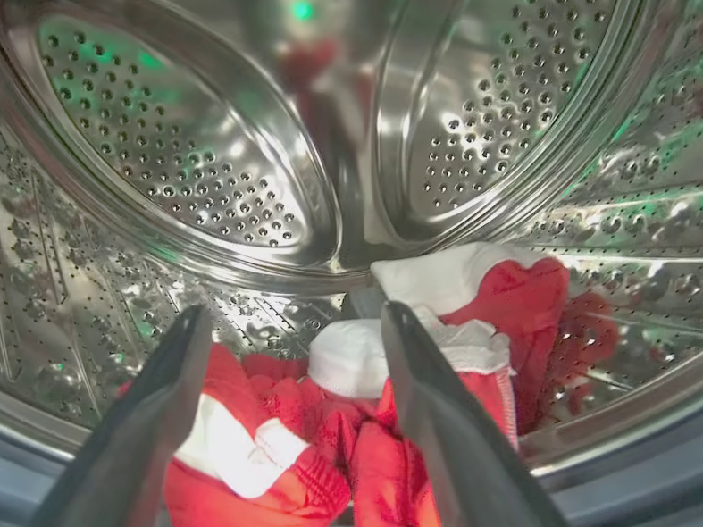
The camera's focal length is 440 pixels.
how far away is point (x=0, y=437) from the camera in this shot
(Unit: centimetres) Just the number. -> 16.2
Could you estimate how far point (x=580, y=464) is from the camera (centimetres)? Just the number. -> 17.8
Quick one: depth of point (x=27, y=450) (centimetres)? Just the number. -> 16.6
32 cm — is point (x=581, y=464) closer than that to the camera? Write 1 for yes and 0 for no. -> 1
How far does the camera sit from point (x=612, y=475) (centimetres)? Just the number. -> 16.7
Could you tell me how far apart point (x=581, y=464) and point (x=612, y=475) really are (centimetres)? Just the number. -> 1.2
